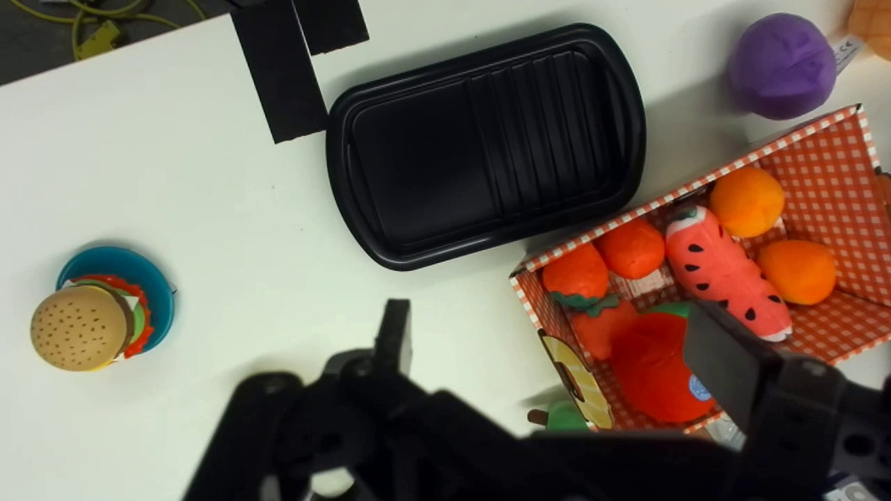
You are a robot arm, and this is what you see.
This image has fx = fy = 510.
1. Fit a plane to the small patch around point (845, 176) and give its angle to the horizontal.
roughly 82°
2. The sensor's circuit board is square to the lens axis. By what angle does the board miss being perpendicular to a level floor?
roughly 76°
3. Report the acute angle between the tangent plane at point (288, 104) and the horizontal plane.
roughly 0°
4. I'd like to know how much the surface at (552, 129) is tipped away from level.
roughly 0°
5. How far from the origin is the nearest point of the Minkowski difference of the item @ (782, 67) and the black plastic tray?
roughly 7.6 cm
